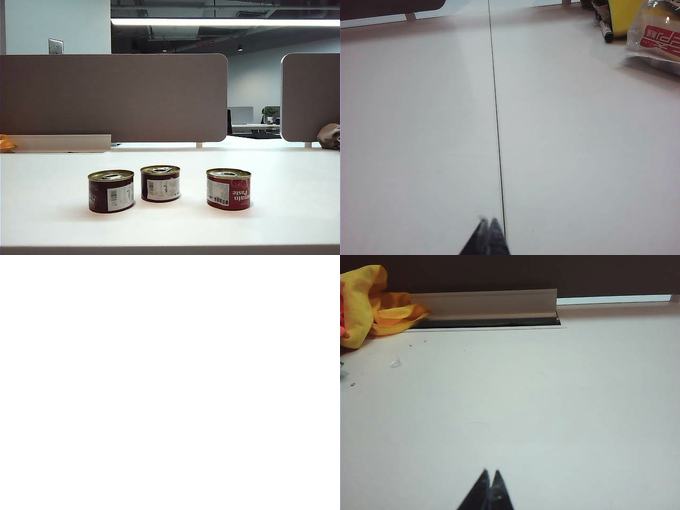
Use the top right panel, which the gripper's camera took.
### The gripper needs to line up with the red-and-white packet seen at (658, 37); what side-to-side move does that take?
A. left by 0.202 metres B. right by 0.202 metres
B.

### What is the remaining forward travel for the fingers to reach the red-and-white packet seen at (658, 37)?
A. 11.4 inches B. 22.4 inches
A.

